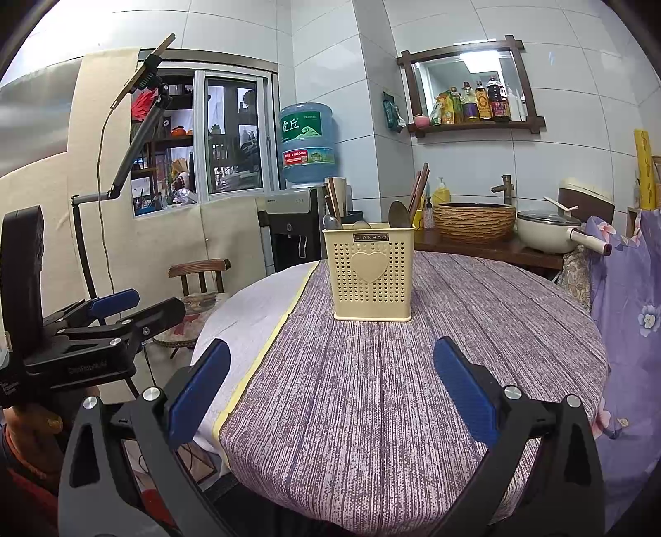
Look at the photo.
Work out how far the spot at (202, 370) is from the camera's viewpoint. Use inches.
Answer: 3.3in
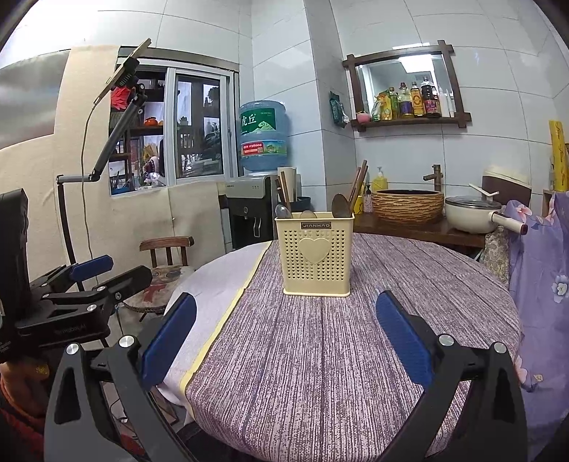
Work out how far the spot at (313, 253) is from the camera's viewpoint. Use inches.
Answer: 15.9in
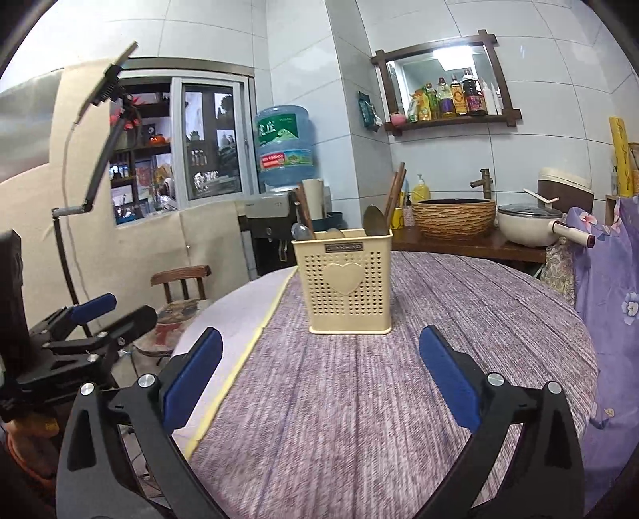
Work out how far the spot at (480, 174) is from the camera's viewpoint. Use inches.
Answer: 39.3in
